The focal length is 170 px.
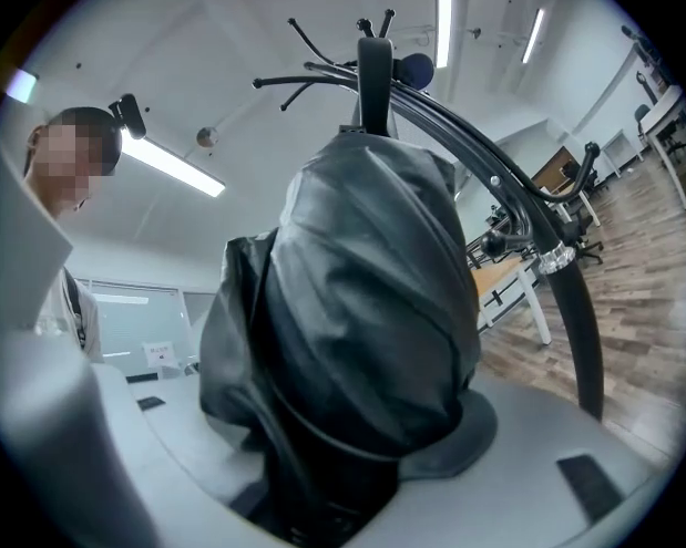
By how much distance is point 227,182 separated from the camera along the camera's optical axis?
2054 millimetres

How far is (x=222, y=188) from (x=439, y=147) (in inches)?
131.62

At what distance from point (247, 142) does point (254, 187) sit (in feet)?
2.381

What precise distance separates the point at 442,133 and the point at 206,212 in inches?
120.69

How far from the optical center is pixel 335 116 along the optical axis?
7.011 feet

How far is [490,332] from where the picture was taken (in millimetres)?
1654

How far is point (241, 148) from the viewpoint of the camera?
185.7cm

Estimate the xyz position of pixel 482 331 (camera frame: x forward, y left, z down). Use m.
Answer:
(1.801, -1.876, 0.783)

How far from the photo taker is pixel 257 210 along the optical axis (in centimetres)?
267.2

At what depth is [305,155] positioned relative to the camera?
252.5 cm

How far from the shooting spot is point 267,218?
284.8cm

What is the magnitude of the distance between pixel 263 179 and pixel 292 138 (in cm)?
81.4

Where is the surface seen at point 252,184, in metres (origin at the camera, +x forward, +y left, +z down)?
(2.327, 1.473, -1.448)

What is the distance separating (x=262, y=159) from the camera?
2170 mm

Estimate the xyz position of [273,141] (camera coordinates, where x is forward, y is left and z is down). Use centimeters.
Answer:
(205.4, 107.5, -203.3)

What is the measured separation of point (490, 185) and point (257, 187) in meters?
3.063

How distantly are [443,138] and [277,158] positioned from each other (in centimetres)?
297.3

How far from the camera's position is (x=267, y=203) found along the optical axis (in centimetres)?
269.6
